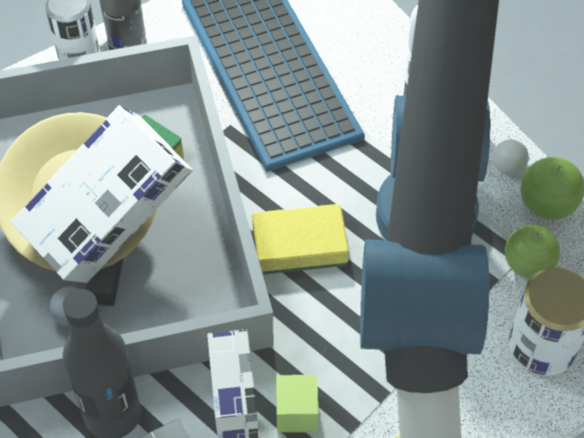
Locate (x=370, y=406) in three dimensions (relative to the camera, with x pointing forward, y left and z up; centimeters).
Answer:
(122.9, -8.3, -19.8)

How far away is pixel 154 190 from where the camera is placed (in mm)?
1219

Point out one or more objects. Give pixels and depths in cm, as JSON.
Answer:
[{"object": "keyboard", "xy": [274, 78], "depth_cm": 145.9}, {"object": "box", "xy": [101, 196], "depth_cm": 121.5}]

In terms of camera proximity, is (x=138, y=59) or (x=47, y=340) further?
(x=138, y=59)

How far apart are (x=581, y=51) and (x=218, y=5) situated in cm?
118.7

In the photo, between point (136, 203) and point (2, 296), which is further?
point (2, 296)

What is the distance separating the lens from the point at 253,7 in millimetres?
1528

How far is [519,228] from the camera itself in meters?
1.300

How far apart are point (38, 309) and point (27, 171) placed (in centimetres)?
15.7

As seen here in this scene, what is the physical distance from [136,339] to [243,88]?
0.403m

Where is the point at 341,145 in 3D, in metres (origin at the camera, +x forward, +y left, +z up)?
(1.416, -0.060, 0.089)

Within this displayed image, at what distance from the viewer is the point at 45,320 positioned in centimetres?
128.2

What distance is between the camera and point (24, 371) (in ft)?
3.870

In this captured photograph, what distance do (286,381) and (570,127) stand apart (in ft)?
4.418

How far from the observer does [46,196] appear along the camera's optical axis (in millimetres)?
1229

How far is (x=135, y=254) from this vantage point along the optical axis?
1.331 metres

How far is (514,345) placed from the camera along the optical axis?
124.3cm

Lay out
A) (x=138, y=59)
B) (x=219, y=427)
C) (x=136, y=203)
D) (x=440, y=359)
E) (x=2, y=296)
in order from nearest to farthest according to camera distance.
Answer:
(x=440, y=359)
(x=219, y=427)
(x=136, y=203)
(x=2, y=296)
(x=138, y=59)
